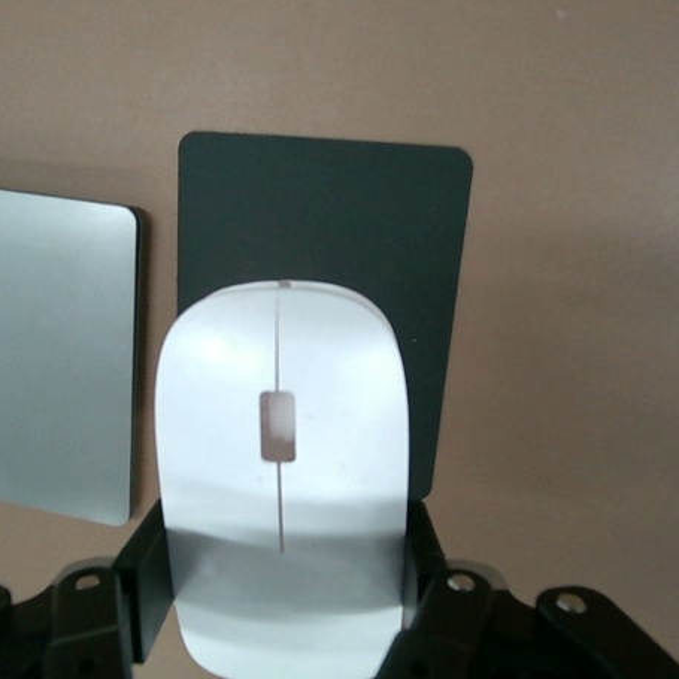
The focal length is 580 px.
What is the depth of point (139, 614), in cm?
12.1
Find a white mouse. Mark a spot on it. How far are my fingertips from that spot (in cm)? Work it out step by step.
Where the fingertips would meet: at (289, 546), depth: about 16.4 cm
White mouse: at (282, 388), depth: about 12.7 cm
Forward = object depth - fingertip depth = 12.7 - 16.4 = -3.7 cm
Right of the fingertips: about 0.1 cm
Down from the fingertips: about -4.9 cm
Total distance = sqrt(forward^2 + right^2 + down^2) = sqrt((-3.7)^2 + 0.1^2 + (-4.9)^2) = 6.1 cm
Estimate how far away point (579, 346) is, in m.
0.319
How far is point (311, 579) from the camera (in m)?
0.139
